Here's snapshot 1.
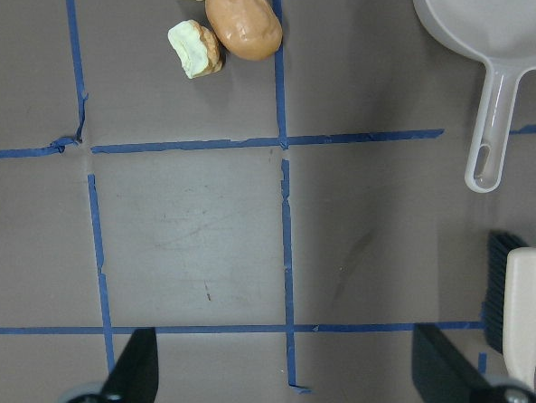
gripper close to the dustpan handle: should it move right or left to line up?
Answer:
Right.
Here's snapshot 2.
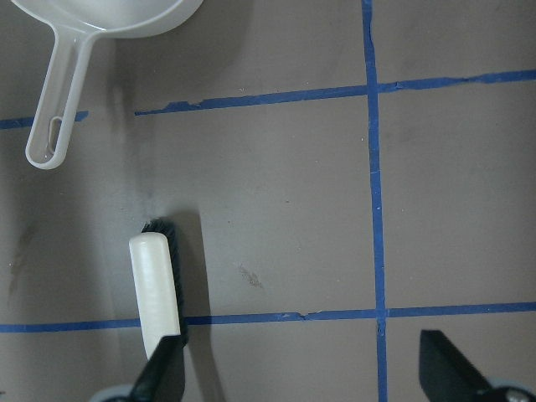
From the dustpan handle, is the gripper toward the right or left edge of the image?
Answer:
Right.
